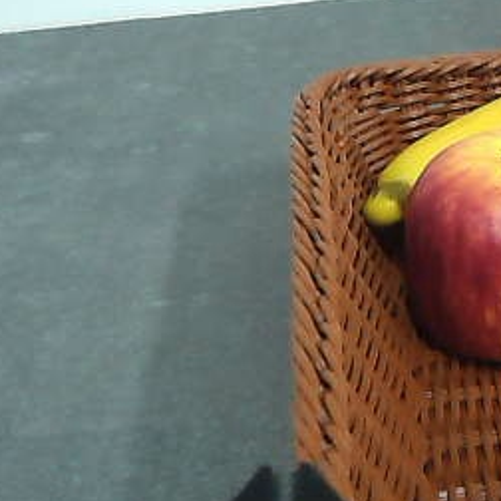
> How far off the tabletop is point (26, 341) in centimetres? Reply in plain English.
It's 0.0 cm up.
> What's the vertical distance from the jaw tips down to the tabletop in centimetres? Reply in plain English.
The tips are 11.2 cm up.
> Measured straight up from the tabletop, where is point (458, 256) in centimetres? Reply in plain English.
Its height is 5.6 cm.
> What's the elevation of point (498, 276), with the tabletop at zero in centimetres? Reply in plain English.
Its height is 5.2 cm.
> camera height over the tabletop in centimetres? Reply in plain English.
It's 20.4 cm up.
